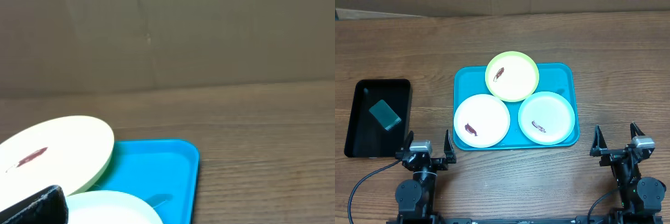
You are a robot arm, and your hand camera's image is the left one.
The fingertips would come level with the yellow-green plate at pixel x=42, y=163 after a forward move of 0.27 meters.
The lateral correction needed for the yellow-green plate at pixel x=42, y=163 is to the left.
